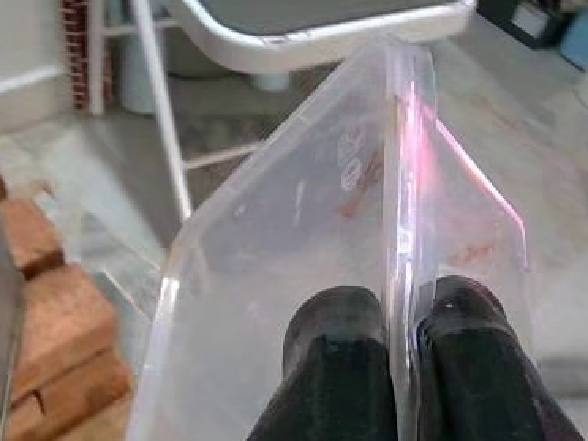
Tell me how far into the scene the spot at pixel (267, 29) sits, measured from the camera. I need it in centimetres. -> It's 64.8 cm away.
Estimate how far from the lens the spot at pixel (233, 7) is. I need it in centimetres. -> 66.1 cm from the camera.
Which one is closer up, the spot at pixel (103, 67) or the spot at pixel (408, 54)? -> The spot at pixel (408, 54) is in front.
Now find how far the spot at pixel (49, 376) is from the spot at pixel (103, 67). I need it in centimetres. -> 54.7 cm
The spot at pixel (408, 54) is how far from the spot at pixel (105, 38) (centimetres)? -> ~94.8 cm
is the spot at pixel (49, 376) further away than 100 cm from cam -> no
